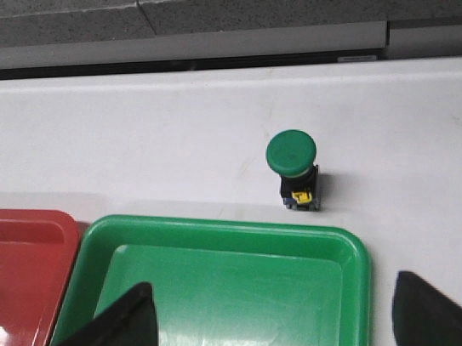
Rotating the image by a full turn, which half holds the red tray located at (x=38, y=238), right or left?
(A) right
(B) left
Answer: (B) left
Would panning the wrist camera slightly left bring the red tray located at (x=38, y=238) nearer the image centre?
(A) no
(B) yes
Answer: (B) yes
